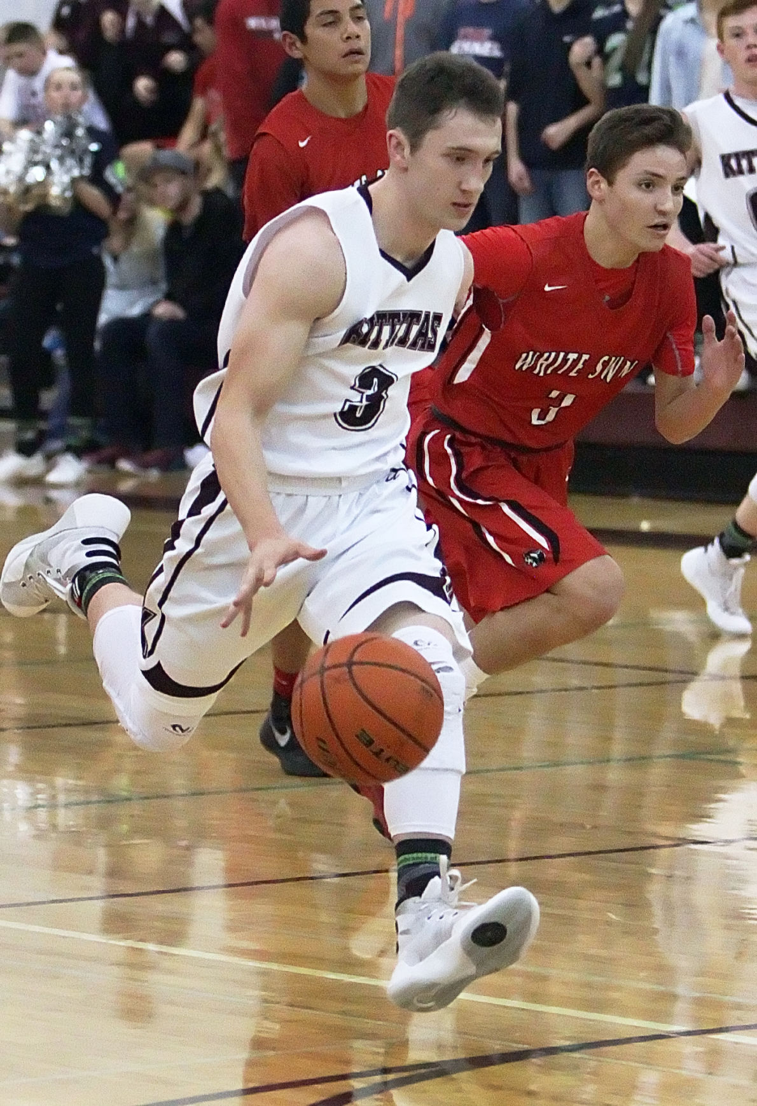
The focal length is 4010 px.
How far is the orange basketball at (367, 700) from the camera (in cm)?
593.4
